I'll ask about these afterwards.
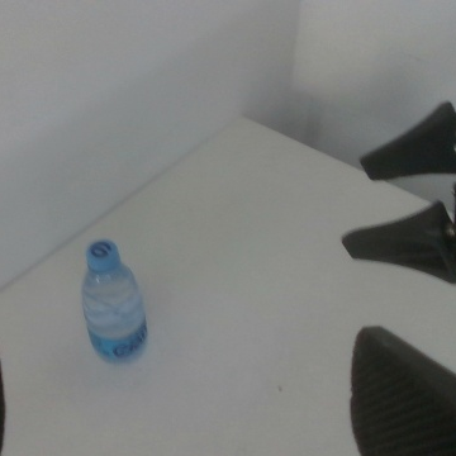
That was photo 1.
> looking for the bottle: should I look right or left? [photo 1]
Left
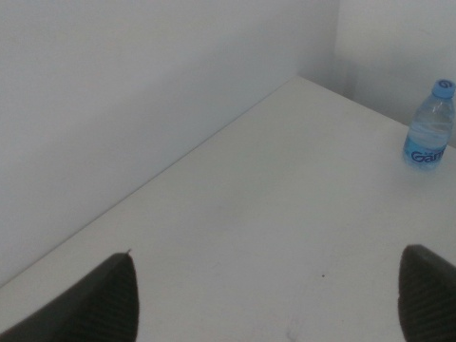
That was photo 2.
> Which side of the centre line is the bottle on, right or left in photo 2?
Right
